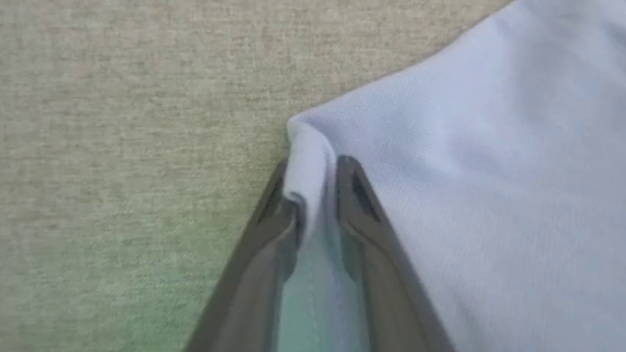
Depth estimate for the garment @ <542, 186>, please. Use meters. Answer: 0.105 m
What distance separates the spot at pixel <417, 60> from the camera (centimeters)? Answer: 10.6 cm
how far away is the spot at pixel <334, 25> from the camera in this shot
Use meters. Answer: 0.103 m
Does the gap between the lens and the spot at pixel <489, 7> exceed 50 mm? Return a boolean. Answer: true
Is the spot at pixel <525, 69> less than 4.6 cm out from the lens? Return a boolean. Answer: false
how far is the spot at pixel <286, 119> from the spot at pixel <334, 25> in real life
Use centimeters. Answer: 3.1 cm
